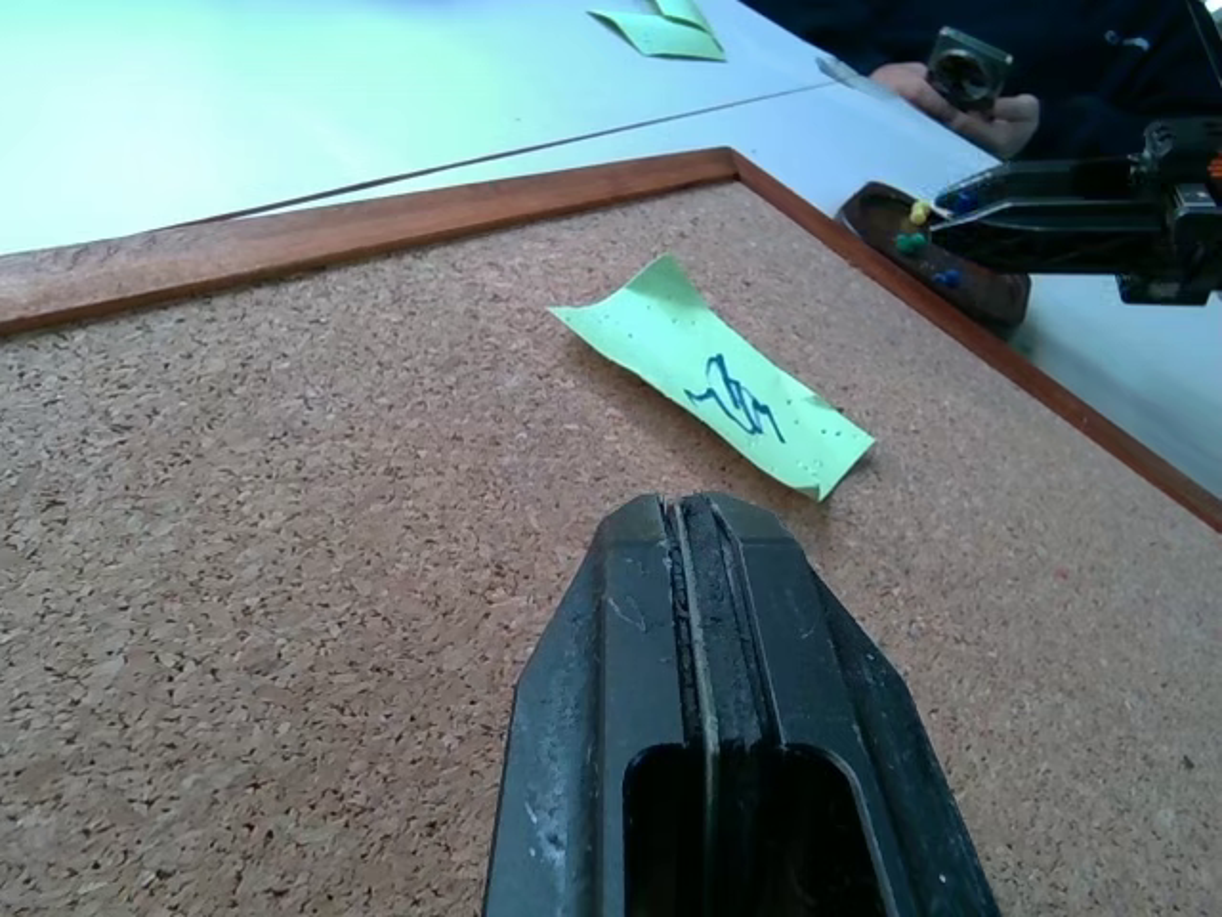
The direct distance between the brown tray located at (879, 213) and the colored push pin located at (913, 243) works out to 0.029 m.
